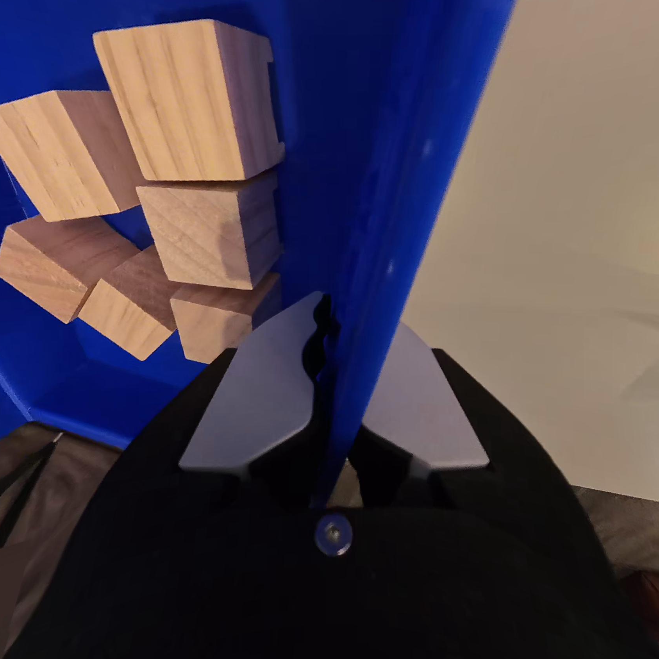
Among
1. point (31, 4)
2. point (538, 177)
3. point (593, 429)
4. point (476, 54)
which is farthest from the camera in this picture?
point (593, 429)

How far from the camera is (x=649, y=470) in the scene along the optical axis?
1.604 feet

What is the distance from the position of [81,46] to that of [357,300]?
156 millimetres

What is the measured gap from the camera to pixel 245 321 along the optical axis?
5.48 inches

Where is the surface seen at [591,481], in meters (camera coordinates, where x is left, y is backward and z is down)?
(-0.434, -0.519, 0.248)

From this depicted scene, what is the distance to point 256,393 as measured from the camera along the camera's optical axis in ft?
0.271

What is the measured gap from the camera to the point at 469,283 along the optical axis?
0.979ft

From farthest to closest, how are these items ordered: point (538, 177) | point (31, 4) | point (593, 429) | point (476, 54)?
point (593, 429) > point (538, 177) > point (31, 4) > point (476, 54)

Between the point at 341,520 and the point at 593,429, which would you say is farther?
the point at 593,429

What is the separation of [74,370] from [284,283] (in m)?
0.187

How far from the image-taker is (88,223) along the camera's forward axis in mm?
160

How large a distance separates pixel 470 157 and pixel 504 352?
212 mm

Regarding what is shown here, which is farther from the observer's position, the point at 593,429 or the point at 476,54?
the point at 593,429

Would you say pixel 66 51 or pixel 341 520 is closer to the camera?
pixel 341 520

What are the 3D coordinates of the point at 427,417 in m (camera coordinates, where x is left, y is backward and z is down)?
(-0.024, -0.075, 0.020)

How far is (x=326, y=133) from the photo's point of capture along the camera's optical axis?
0.383 ft

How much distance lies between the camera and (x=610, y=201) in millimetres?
240

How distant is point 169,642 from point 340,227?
0.426 feet

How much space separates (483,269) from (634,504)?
7.668ft

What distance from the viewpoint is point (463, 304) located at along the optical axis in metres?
0.313

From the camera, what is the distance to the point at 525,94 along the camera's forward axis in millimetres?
205

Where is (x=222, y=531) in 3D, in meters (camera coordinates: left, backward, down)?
(0.017, -0.053, 0.032)

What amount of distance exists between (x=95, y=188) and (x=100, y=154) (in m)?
0.012
